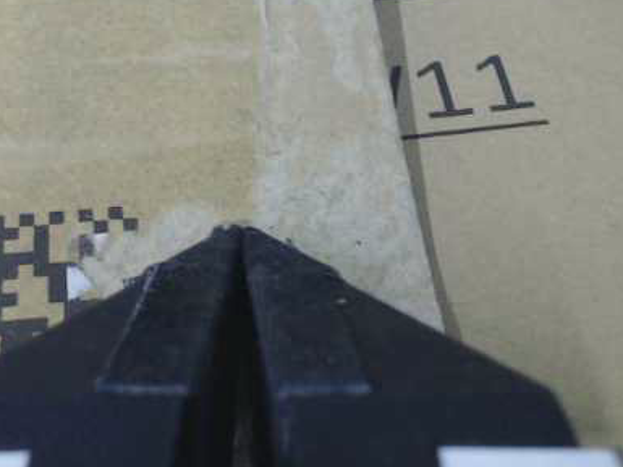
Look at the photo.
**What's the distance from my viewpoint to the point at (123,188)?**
Roughly 185 mm

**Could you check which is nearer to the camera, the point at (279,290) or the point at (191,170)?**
The point at (279,290)

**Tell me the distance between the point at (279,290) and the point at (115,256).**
Roughly 58 mm

